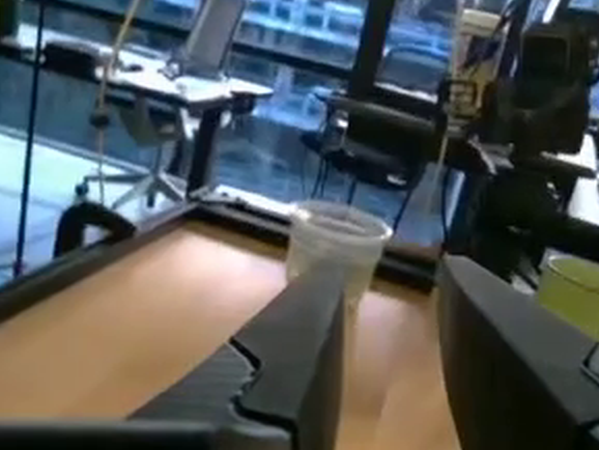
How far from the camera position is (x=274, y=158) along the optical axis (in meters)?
3.444

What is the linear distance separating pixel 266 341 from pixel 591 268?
2.089 ft

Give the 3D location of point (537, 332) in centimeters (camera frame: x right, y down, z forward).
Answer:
(2.8, 1.2, 7.8)

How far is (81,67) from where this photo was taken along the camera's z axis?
7.145 ft

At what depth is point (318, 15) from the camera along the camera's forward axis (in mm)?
3274

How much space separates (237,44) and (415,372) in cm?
299.2

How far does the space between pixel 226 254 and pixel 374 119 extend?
0.476 meters

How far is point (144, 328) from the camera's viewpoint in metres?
0.563

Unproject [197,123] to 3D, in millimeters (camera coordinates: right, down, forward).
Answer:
(-393, -397, 2596)

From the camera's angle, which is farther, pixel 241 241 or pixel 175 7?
pixel 175 7

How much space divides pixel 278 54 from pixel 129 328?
2.946 m

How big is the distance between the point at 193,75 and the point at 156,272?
2.104 m

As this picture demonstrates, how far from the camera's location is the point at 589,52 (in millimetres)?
604

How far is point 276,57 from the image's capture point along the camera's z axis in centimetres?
335.2

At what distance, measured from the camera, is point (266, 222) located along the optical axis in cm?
84.8

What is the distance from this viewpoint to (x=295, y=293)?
0.089 m

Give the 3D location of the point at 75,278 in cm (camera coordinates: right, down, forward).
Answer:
(-19.9, 4.7, 60.9)

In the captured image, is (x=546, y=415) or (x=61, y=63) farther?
(x=61, y=63)

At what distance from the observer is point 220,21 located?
9.928 ft

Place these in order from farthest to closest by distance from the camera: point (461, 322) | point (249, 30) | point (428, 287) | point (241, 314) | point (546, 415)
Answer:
point (249, 30)
point (428, 287)
point (241, 314)
point (461, 322)
point (546, 415)

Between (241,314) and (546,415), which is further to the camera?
(241,314)

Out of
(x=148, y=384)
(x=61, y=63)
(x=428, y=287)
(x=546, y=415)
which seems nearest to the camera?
(x=546, y=415)

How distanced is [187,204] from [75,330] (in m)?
0.324
